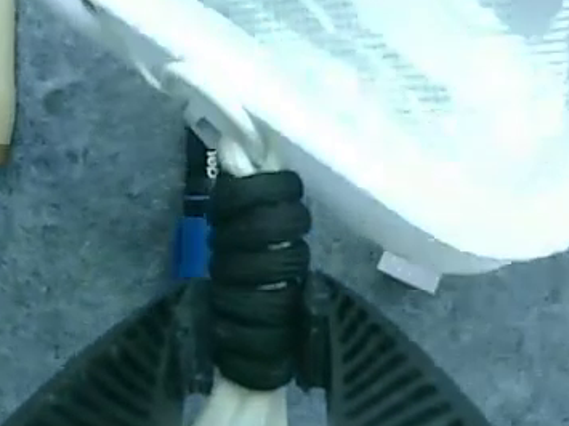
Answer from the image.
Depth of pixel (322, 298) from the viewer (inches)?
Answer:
approximately 4.8 inches
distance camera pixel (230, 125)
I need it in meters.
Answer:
approximately 0.124 meters
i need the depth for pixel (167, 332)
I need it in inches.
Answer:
approximately 4.5 inches
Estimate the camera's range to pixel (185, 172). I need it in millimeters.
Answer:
approximately 200 millimeters
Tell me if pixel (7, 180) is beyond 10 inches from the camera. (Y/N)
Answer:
N
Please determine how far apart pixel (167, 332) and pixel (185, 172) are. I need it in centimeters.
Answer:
approximately 9.1 centimeters
